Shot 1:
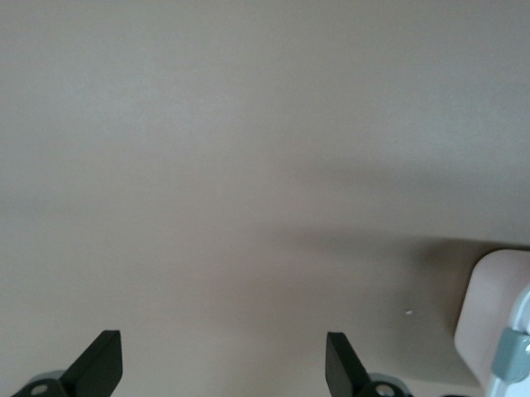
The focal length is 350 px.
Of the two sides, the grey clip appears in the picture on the right.
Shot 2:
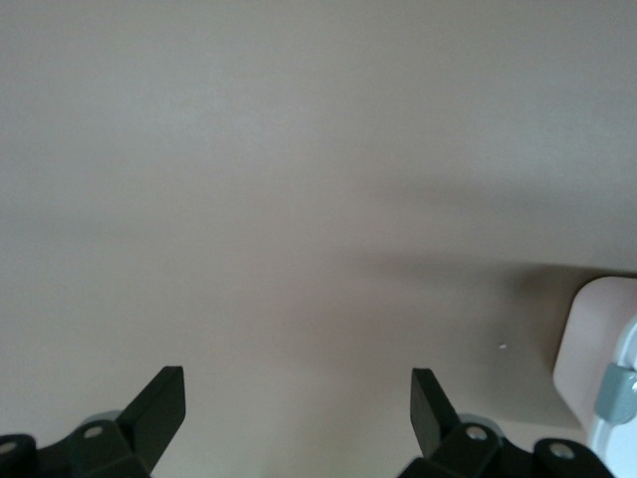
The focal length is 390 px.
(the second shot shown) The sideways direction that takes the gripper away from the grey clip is left.
